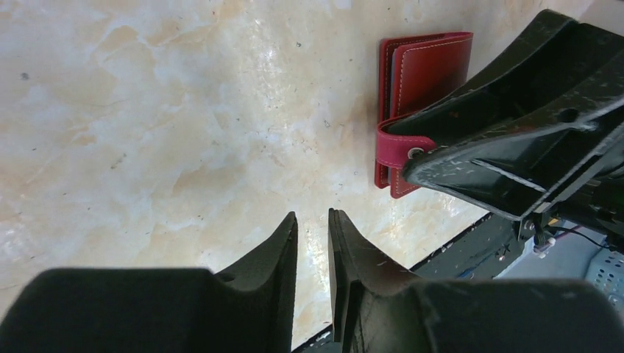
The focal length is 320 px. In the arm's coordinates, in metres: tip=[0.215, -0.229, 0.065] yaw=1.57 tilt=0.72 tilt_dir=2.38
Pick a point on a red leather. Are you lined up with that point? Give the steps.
Red leather: pixel (430, 62)
Spot straight below the gripper: (271, 181)
Gap right in the image ≈ 0.106 m
Gap up in the image ≈ 0.067 m
Image right, in the arm's axes = (cos(yaw), sin(yaw)) = (cos(1.57), sin(1.57)) = (0.001, 1.000)
Image up, in the arm's axes = (-sin(yaw), cos(yaw)) = (-1.000, 0.001)
Move = gap right · image right + gap up · image up = 0.106 · (0.001, 1.000) + 0.067 · (-1.000, 0.001) = (-0.067, 0.106) m
Goal = tip + move = (0.215, -0.229) + (-0.067, 0.106) = (0.148, -0.123) m
Length of the move = √((-0.067)² + 0.106²) = 0.125 m
Lined up (within 0.02 m)? 0.125 ≥ 0.02, so no
